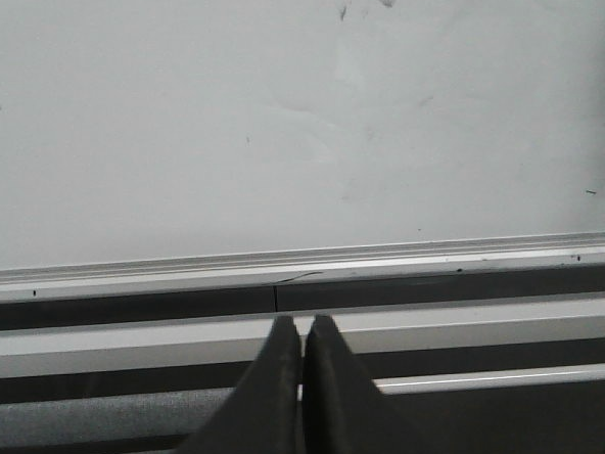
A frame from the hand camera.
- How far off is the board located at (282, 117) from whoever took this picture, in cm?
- The depth is 22.1 centimetres.
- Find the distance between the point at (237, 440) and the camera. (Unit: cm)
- Roughly 6.8 centimetres from the viewpoint.
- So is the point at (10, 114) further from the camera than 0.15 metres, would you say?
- Yes
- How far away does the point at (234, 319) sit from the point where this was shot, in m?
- 0.278 metres or so.
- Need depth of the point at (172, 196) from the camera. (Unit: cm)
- The point at (172, 196) sits about 24.1 centimetres away.
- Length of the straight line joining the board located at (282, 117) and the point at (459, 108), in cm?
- Looks like 7.8 centimetres.
